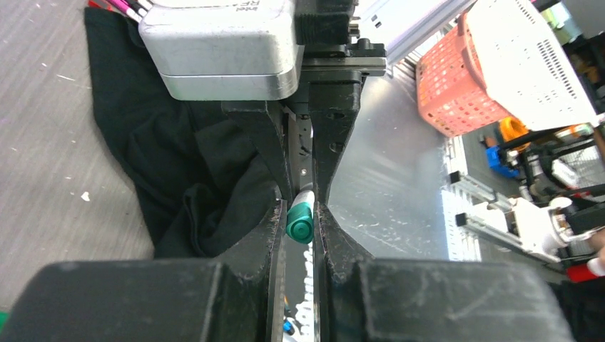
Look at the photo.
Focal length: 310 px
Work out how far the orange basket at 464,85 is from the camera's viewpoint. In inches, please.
27 inches.

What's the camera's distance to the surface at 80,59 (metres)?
0.39 metres.

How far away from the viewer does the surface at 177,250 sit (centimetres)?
32 centimetres.

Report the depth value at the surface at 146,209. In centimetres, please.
36 centimetres.

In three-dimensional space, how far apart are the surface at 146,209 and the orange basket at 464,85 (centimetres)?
67 centimetres.

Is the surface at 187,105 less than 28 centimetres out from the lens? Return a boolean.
False

